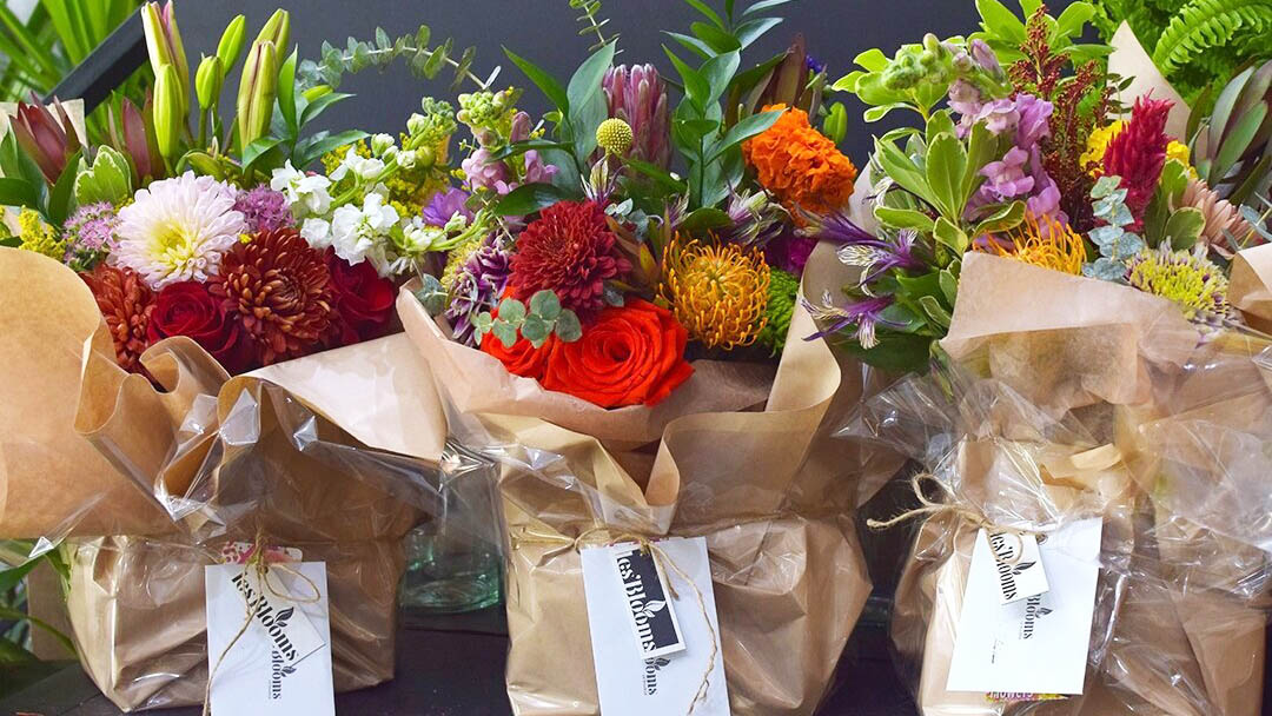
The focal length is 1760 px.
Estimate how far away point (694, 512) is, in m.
1.181
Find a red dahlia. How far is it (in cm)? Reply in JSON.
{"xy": [276, 292], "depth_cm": 121.5}
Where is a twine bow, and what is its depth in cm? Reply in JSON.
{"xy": [959, 512], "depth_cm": 114.6}
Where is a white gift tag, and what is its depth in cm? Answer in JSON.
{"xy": [1031, 621], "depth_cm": 110.0}
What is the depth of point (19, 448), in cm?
118.1
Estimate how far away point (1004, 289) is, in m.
1.051
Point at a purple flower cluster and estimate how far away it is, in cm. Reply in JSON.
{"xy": [1019, 157], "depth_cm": 108.4}
